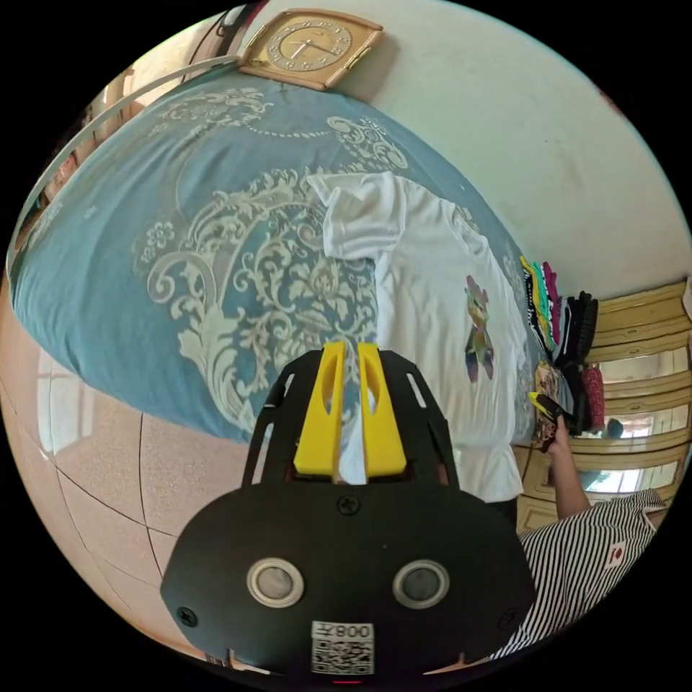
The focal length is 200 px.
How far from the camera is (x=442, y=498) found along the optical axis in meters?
0.047

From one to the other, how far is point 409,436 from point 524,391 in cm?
91.6

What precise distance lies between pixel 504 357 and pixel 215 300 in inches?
29.54

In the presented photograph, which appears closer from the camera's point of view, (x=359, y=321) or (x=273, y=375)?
(x=273, y=375)

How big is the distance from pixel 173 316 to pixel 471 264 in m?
0.664

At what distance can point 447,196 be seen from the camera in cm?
50.6

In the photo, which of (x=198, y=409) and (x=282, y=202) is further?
(x=282, y=202)

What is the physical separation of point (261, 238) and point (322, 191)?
0.152 meters

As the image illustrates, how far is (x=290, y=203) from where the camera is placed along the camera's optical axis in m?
0.260

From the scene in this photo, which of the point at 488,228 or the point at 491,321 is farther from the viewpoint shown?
the point at 488,228

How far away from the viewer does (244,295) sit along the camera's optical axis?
220 millimetres

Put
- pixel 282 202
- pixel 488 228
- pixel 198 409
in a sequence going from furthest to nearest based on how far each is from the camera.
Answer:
pixel 488 228, pixel 282 202, pixel 198 409

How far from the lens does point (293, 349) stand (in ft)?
0.800

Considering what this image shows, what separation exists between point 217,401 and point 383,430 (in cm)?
20.2

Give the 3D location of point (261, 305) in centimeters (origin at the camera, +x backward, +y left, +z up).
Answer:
(-22.9, 10.7, 5.6)

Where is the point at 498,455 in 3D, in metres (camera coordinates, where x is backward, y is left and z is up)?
(-0.463, -0.450, -0.312)

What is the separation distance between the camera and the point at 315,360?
105 millimetres

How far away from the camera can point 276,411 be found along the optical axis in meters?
0.079

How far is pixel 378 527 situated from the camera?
0.042 m

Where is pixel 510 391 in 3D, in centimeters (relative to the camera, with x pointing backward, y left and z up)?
(-55.4, -55.1, -13.3)

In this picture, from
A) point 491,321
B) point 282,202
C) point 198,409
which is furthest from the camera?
point 491,321

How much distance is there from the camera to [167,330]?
172 mm

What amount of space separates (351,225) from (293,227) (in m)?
0.092
